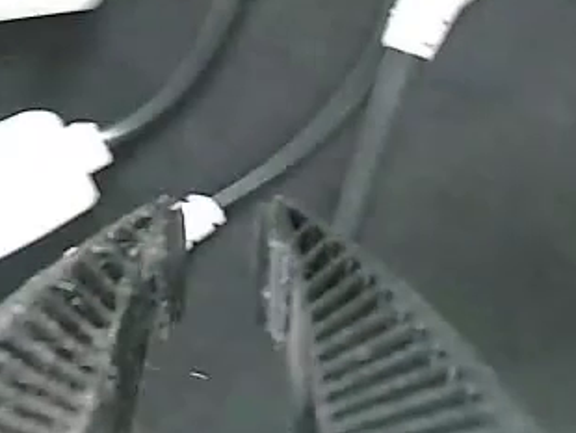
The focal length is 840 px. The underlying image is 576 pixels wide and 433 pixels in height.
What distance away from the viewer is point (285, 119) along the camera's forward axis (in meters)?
0.23

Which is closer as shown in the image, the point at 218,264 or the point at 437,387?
the point at 437,387

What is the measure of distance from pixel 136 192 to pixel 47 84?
0.04 metres

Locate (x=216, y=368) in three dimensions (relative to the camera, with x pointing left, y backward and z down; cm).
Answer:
(1.9, -23.0, 4.0)

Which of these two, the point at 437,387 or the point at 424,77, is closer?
the point at 437,387

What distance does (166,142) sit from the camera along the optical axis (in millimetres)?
222

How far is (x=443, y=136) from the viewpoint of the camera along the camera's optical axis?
231mm

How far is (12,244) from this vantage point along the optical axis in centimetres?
20.7

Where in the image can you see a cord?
(294,160)

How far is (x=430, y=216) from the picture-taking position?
0.23 meters

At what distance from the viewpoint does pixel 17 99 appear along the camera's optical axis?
0.22m

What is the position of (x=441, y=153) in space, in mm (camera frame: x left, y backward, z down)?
(-42, -231, -17)

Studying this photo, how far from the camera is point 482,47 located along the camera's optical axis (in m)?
0.23

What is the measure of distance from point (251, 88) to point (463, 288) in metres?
0.08

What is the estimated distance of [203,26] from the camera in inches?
8.65
